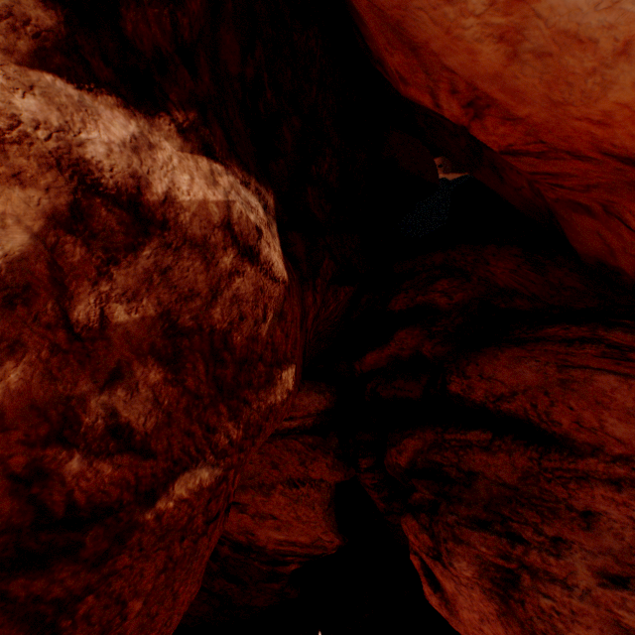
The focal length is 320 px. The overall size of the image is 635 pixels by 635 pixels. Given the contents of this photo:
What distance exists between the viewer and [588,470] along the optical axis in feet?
16.9

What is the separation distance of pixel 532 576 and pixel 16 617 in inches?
266

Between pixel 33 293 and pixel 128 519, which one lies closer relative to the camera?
pixel 33 293

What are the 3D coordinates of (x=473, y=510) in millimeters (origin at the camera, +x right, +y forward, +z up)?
(2919, 5930, -3604)

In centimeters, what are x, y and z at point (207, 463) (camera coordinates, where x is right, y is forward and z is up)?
(-146, 424, -195)

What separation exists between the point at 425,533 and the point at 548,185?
6919 millimetres

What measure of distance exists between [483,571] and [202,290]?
6.62 m

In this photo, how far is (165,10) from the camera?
3502 mm

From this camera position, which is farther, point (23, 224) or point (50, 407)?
point (50, 407)

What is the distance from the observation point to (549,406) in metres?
5.60

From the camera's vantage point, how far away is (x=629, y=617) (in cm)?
457

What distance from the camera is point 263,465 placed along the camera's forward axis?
10.5m

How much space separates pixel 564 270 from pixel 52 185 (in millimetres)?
8331

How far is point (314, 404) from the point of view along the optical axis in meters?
11.0

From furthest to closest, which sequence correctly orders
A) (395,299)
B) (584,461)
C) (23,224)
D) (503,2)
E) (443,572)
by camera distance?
(395,299), (443,572), (584,461), (503,2), (23,224)

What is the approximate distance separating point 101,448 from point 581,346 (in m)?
7.38

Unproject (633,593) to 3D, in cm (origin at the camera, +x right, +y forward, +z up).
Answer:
(461, 463, -403)

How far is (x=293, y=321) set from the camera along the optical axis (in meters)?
5.83

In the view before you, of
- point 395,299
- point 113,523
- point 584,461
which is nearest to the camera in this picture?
point 113,523

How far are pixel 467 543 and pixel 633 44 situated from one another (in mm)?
6933

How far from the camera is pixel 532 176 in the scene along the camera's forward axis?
4.99 meters

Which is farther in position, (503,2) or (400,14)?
(400,14)

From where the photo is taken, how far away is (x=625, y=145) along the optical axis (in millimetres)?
3186
